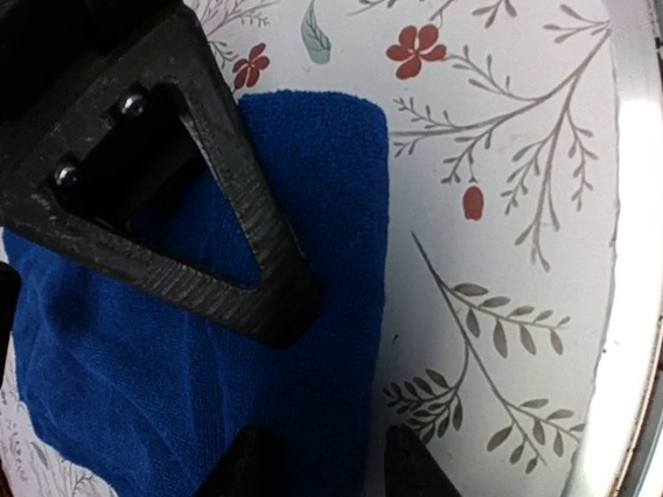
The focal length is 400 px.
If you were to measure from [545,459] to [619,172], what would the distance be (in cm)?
7.2

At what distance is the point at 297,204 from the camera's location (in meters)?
0.090

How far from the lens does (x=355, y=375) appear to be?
0.096 metres

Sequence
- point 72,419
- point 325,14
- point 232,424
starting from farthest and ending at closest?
point 72,419
point 325,14
point 232,424

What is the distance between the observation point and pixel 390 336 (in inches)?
4.00

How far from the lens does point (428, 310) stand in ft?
0.320

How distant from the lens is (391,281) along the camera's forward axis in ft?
0.338

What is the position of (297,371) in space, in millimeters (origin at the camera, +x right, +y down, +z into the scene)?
(-8, 30, 94)

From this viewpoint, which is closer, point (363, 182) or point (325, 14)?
point (363, 182)

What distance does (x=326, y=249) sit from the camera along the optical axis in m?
0.092

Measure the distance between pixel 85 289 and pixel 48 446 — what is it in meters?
0.151

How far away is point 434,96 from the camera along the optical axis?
3.99 inches

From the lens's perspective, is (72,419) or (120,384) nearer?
(120,384)

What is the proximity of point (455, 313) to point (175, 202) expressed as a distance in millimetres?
96

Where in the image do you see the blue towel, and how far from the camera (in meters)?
(190,365), 0.110 meters

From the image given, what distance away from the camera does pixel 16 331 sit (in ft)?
0.643

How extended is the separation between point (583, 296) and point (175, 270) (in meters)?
0.092

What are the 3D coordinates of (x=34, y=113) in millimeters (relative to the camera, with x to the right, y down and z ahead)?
(-65, -29, 67)
